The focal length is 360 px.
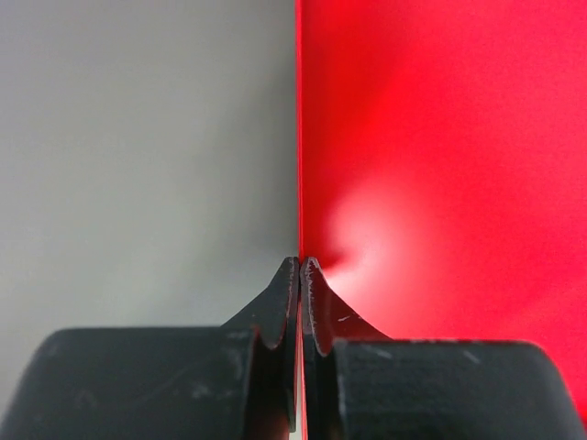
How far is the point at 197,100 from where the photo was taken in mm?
141

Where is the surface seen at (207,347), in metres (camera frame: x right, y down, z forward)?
(-0.008, 0.012, 0.033)

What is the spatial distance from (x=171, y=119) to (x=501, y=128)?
134 mm

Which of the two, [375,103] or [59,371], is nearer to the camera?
[59,371]

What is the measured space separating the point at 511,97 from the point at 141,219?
6.37 inches

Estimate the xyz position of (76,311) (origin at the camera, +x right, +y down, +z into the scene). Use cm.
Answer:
(-10.7, 4.4, 17.2)

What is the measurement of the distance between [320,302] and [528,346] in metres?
0.065

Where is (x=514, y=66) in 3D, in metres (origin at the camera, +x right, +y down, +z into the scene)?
(0.084, -0.060, 0.137)

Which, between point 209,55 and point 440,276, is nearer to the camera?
point 209,55

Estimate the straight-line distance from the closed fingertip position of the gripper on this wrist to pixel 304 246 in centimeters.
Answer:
1.1

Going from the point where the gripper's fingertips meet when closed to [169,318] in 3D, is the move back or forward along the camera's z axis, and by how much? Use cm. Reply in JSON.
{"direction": "forward", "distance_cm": 2.4}

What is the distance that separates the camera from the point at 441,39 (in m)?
0.134

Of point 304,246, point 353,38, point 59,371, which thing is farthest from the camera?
point 304,246

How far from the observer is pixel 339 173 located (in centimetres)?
14.8

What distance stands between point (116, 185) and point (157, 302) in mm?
58

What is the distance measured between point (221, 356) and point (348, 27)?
133mm

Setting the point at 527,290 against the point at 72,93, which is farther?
the point at 527,290

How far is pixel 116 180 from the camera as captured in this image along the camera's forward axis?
151mm

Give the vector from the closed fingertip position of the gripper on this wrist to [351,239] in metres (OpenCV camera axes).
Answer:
(0.022, -0.011, 0.007)

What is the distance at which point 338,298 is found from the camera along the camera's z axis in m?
0.101

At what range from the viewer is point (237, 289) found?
16.8cm

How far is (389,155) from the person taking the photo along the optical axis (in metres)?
0.147

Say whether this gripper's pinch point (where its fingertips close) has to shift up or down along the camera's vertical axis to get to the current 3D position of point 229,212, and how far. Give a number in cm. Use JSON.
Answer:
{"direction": "up", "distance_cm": 2.3}

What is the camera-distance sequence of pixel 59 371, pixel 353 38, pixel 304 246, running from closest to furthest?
pixel 59 371
pixel 353 38
pixel 304 246

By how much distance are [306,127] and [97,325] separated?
0.139 metres

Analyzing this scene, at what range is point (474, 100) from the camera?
0.141 meters

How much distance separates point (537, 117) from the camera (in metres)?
0.143
